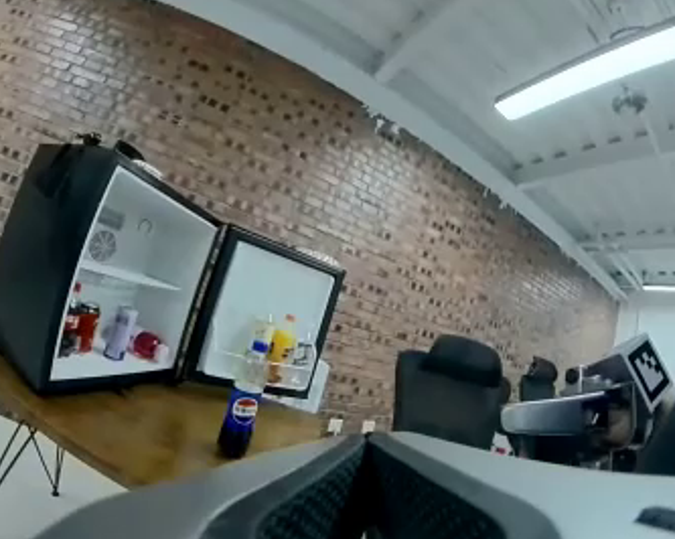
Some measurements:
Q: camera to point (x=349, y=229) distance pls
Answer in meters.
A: Roughly 1.900 meters.
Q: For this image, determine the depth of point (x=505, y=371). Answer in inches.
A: Roughly 102.7 inches.
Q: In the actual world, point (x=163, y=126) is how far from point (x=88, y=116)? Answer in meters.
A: Roughly 0.416 meters.
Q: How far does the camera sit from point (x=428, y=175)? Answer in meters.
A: Roughly 2.161 meters.
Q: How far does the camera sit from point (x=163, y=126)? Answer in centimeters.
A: Roughly 144.8 centimeters.
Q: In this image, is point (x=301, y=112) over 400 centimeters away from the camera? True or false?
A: False.
